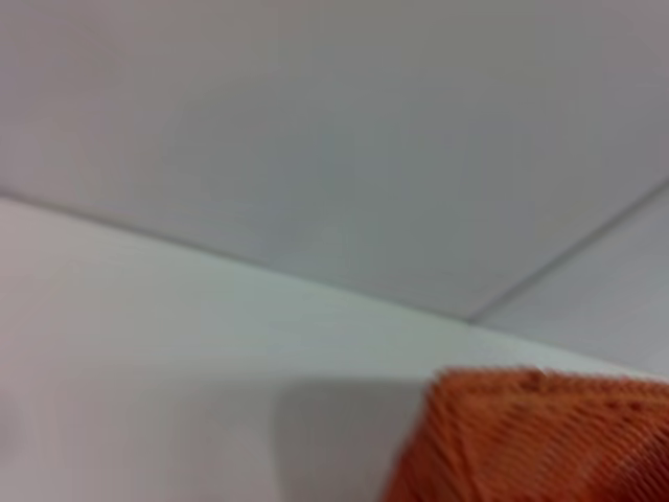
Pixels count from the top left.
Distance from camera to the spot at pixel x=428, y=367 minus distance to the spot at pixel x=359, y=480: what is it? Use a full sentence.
The front-to-back separation from the spot at pixel x=359, y=480 back to the spot at pixel x=428, y=367 is 8.8 centimetres.
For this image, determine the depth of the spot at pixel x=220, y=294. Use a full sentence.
From where the picture was taken, the spot at pixel x=220, y=294 is about 34.6 centimetres away.
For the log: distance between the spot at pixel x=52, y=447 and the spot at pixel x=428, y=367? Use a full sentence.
The distance from the spot at pixel x=52, y=447 to the spot at pixel x=428, y=367 is 24.0 centimetres.
